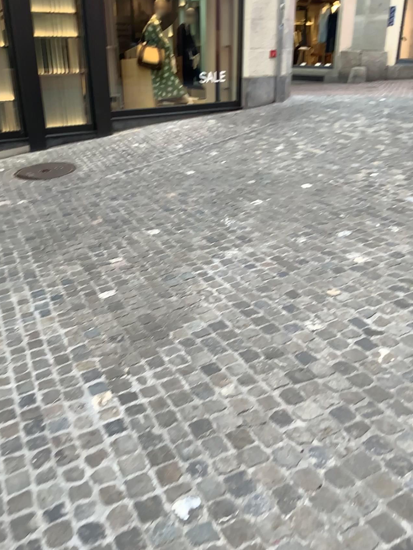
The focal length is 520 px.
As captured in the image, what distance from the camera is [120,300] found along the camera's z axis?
3.14 meters

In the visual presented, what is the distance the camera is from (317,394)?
7.12 feet

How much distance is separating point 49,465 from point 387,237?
2.66 m

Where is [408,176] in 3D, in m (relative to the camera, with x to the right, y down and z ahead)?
(1.87, -0.91, 4.76)

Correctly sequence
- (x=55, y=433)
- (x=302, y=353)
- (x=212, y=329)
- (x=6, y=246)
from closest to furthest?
(x=55, y=433)
(x=302, y=353)
(x=212, y=329)
(x=6, y=246)

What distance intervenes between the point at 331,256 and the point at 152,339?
138 centimetres

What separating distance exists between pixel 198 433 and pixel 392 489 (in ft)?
2.41

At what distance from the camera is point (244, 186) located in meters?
4.99

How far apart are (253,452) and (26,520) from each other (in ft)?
2.70

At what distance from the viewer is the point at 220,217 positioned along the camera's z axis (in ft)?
14.2

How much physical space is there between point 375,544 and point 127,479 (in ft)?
2.79

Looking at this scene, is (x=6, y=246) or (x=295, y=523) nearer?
(x=295, y=523)

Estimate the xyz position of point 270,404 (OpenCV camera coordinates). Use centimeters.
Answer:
(27, 54, 215)

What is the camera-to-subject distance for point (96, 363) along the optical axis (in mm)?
2556

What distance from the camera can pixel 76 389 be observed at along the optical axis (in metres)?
2.37

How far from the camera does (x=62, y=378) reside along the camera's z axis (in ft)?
8.11

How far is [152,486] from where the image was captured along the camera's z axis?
181 centimetres

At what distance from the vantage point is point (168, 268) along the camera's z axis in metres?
3.50

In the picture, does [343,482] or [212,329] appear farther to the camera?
[212,329]

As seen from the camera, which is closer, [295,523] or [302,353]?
[295,523]

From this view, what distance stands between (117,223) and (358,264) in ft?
7.07

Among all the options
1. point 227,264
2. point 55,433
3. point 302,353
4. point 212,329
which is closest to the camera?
point 55,433

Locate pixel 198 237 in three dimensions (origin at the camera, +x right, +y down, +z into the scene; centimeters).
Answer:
(-6, -29, 397)
